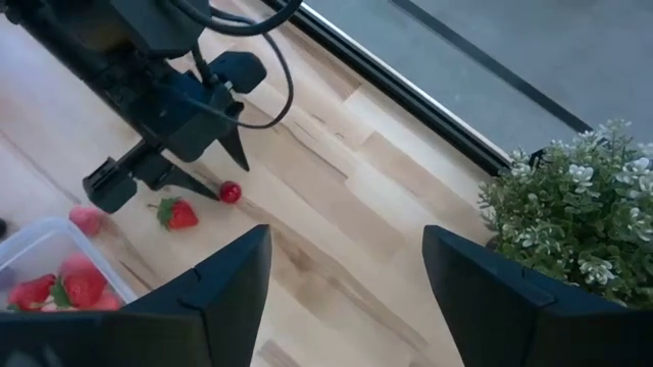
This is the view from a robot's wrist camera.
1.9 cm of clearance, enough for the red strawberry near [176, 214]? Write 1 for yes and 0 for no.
0
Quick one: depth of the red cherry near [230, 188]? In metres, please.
0.366 m
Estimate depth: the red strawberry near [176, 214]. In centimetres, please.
33.2 cm
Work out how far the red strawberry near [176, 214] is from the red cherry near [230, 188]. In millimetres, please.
62 mm
